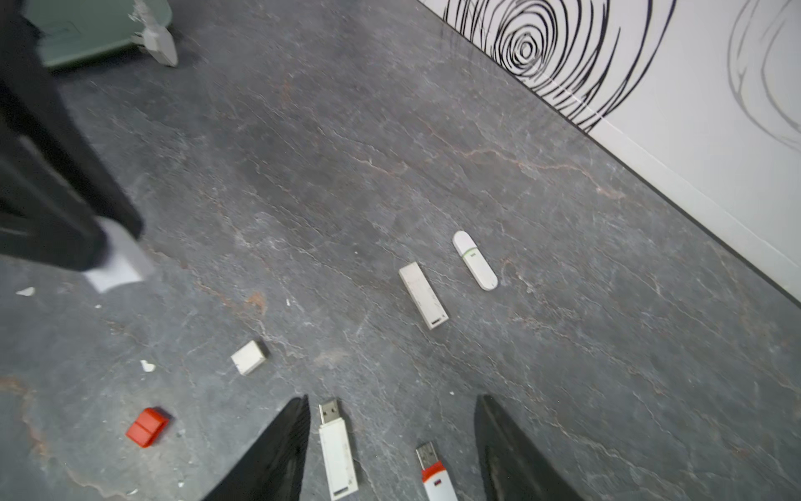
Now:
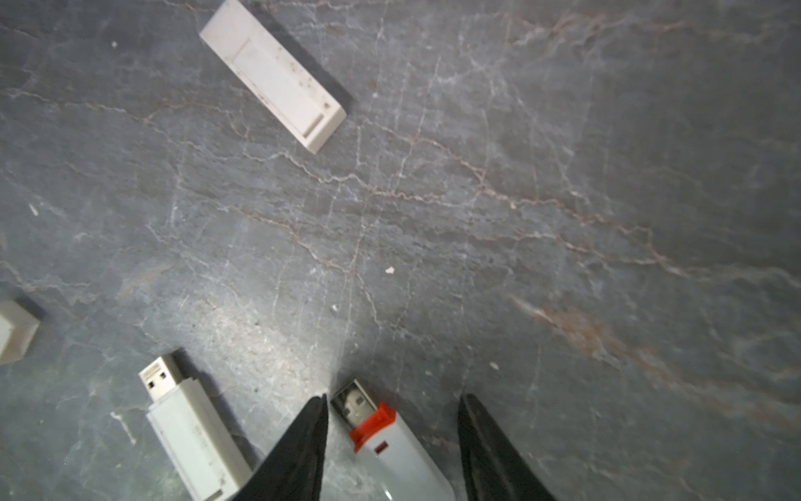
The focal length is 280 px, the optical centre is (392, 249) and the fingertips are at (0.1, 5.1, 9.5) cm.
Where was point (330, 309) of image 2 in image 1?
[421, 403]
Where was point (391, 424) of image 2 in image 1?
[444, 470]
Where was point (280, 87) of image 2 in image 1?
[426, 301]
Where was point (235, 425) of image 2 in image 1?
[356, 453]
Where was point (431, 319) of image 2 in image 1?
[466, 423]
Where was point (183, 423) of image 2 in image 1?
[338, 440]
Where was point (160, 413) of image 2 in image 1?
[326, 431]
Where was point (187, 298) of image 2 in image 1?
[352, 373]
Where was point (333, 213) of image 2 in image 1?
[432, 358]
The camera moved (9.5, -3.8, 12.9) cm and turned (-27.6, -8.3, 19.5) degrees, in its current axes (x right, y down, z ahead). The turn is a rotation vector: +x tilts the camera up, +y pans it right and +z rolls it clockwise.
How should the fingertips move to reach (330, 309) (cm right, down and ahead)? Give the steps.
In image 1: (421, 403)
Lens distortion: small
Corrected for the turn = (421, 403) rotated by (27.6, 8.3, -19.5) degrees = (481, 236)
Parallax in x = 481 - 330 = 151 px
Pixels from centre = 481 - 392 = 89 px
Depth = (focal length * move right - pixels from centre * move ahead) / parallax = (280 * 9.5 - 89 * 12.9) / 151 = (2660 - 1148.1) / 151 = 1511.9 / 151 = 10.0 cm
Right of the camera = (x - centre x) * depth / focal length = (330 - 392) * 10.0 / 280 = -2.2 cm
Down from the camera = (y - centre y) * depth / focal length = (309 - 249) * 10.0 / 280 = 2.1 cm
Offset = (right, down, depth) - fingertips = (-2.2, 2.1, 10.0) - (0.1, 5.1, 9.5) = (-2.3, -3.0, 0.5) cm
Between the fingers? no
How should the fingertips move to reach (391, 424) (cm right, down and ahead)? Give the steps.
In image 1: (444, 470)
Lens distortion: small, but non-square pixels can throw off triangulation
Depth ≈ 9.2 cm
Right of the camera ≈ 0.0 cm
Down from the camera ≈ 5.4 cm
Offset = (right, down, depth) - fingertips = (0.0, 5.4, 9.2) - (0.1, 5.1, 9.5) = (-0.1, 0.3, -0.3) cm
Between the fingers? yes
